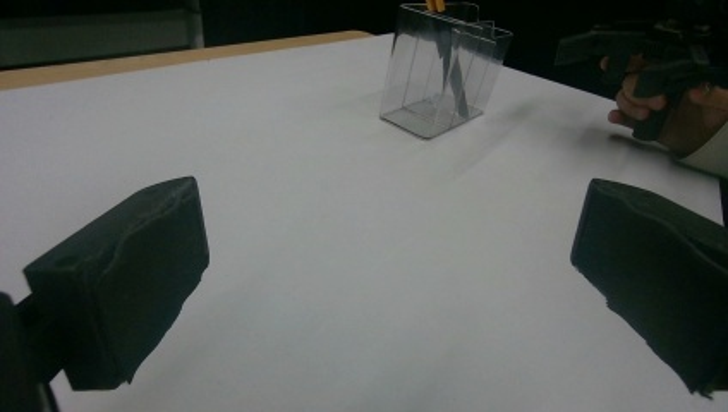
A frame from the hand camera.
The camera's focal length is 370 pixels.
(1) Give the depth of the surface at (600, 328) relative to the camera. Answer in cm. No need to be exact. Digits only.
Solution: 20
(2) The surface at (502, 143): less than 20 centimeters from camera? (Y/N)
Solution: N.
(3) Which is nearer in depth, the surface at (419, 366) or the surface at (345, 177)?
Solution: surface at (419, 366)
